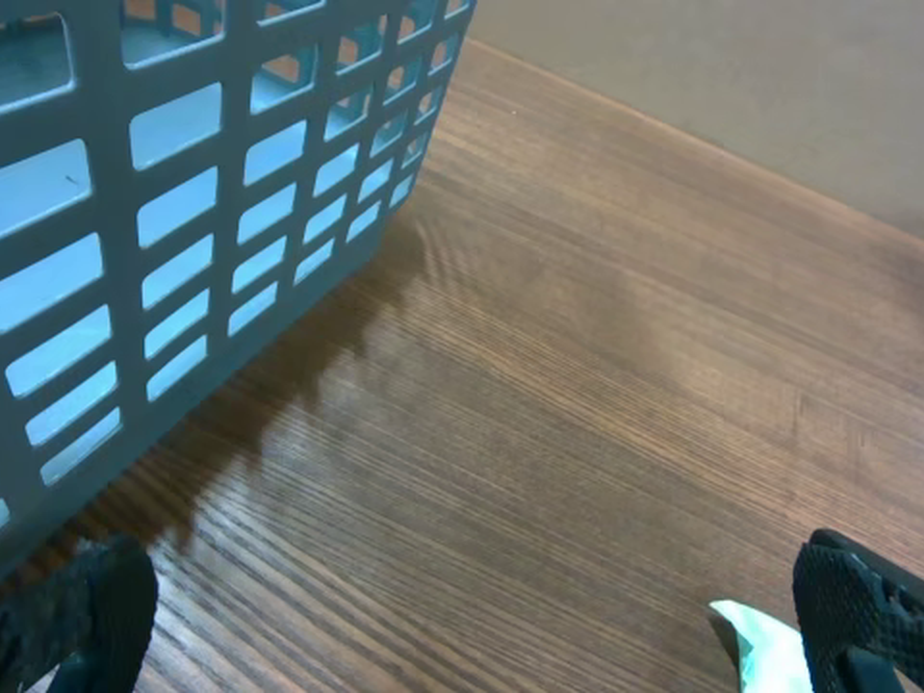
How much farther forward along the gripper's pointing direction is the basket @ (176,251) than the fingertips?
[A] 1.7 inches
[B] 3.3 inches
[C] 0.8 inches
B

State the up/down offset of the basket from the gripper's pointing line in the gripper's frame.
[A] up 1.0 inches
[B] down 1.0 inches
A

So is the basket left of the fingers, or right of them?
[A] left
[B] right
A

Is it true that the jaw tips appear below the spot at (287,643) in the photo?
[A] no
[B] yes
A

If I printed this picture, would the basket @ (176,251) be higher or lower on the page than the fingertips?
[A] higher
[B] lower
A

